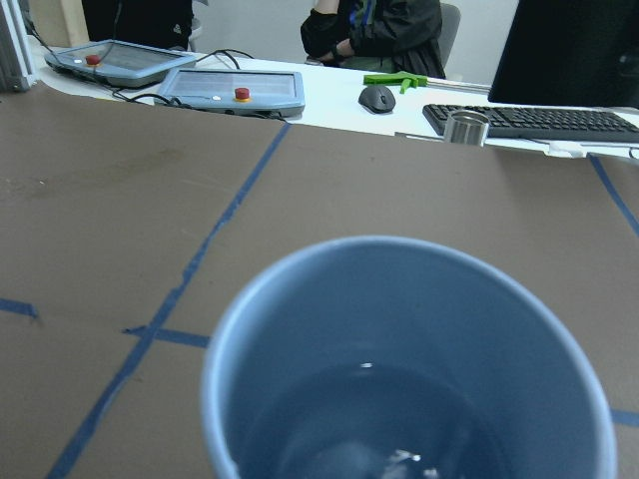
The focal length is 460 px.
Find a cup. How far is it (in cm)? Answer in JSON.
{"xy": [466, 127], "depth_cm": 63.1}
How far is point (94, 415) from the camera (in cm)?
25.7
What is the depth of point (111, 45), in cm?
117.0
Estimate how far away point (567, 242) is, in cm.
43.7
